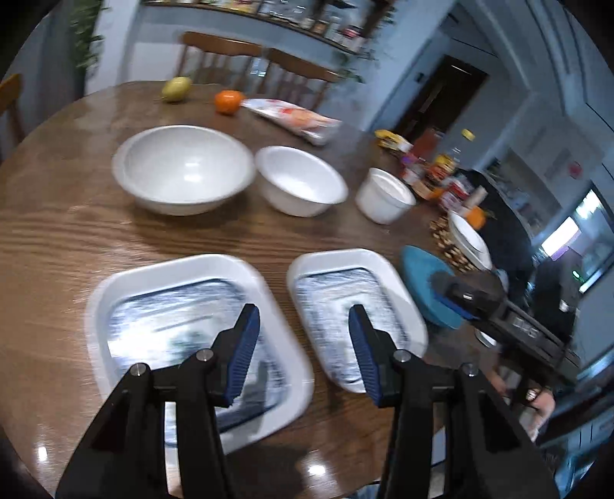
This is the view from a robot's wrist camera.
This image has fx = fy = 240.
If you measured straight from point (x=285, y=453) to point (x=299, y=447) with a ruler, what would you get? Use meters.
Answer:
0.012 m
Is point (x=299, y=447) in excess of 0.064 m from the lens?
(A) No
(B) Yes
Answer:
B
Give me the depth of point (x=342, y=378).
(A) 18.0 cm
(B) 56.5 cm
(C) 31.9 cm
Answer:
A
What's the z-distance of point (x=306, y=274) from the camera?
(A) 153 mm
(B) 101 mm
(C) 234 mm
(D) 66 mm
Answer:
C
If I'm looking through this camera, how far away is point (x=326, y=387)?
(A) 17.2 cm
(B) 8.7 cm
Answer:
A
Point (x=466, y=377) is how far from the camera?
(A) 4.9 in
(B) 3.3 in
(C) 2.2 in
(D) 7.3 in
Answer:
C
